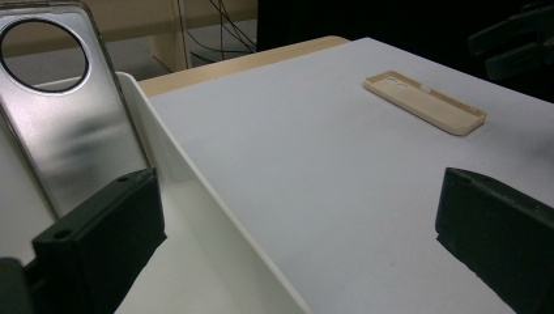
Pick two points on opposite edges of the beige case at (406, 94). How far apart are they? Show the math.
Physical span ~ 17.1 cm
Edge pixels: (367, 77), (477, 127)
Span in the image = sqrt((477 - 367)**2 + (127 - 77)**2) = 121 px
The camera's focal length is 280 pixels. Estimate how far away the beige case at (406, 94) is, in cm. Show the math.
Distance from the camera = focal length * physical span / span in the image = 280 * 17.1 / 121 = 39.6 cm
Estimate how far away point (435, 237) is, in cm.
25.3
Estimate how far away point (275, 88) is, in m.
0.440
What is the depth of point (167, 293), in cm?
20.0
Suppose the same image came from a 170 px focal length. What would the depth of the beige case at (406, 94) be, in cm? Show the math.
Distance from the camera = focal length * physical span / span in the image = 170 * 17.1 / 121 = 24.0 cm
